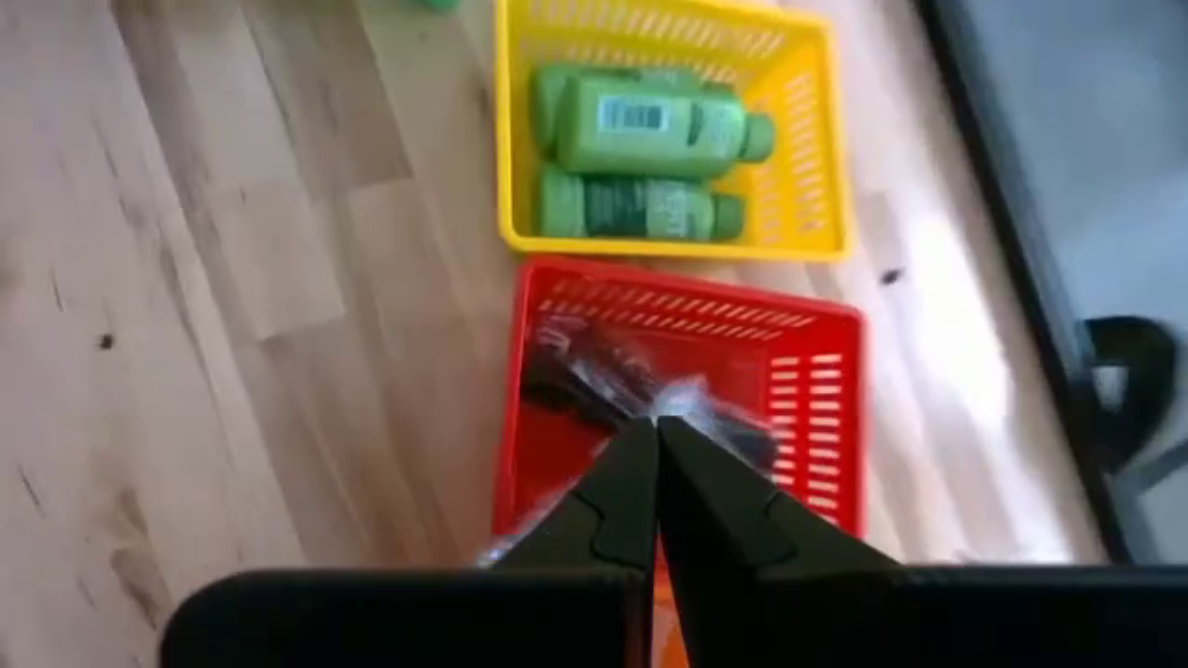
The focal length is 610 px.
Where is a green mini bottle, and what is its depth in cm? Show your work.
Location: (596, 205)
Endpoints: (539, 200), (743, 206)
Size in the image = √((743 − 539)² + (206 − 200)²) = 204 px
Actual size ≈ 9.3 cm
Distance from the camera = focal length × actual size / size in the image = 610 × 9.3 / 204 = 27.8 cm
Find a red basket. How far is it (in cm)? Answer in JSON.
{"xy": [769, 344], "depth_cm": 29.7}
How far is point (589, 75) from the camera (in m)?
0.241
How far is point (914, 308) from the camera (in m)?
0.346
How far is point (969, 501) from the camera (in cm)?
34.4
